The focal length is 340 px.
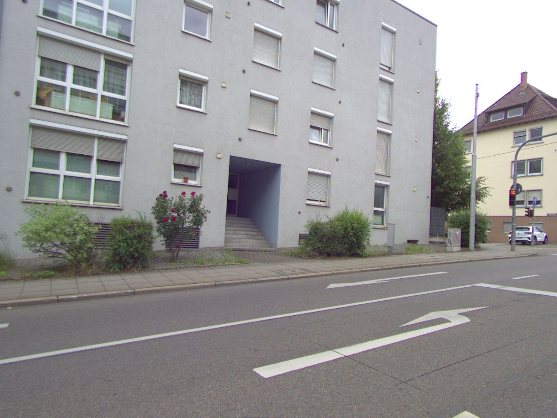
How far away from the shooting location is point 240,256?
11.7 meters

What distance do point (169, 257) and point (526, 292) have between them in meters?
9.17

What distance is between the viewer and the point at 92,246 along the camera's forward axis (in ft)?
29.8

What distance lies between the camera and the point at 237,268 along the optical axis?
9815mm

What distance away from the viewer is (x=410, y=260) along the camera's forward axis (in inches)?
500

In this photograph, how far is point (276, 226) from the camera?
14949 millimetres

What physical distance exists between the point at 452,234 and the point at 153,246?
13952 millimetres

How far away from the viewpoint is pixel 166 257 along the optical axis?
424 inches

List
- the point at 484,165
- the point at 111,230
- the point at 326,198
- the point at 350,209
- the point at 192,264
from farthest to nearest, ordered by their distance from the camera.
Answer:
the point at 484,165 > the point at 326,198 > the point at 350,209 > the point at 192,264 > the point at 111,230

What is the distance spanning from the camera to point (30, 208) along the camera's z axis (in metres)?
8.74

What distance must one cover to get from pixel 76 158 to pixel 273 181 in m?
7.75

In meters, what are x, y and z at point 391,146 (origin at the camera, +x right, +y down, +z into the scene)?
(6.19, -3.31, 19.19)

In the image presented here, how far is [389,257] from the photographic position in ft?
42.9

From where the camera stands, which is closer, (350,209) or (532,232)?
(350,209)

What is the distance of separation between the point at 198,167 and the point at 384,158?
10.7m

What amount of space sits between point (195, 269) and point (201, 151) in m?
5.29

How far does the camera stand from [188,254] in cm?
1163

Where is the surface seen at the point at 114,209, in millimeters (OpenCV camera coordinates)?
(-5538, 18, 11268)

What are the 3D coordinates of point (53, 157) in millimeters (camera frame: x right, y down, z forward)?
(-7111, -1563, 10484)

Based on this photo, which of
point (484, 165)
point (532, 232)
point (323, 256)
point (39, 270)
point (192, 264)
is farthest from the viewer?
point (484, 165)

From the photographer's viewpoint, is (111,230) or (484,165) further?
(484,165)

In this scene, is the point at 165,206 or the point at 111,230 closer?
the point at 111,230

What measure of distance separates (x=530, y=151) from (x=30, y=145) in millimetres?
39907
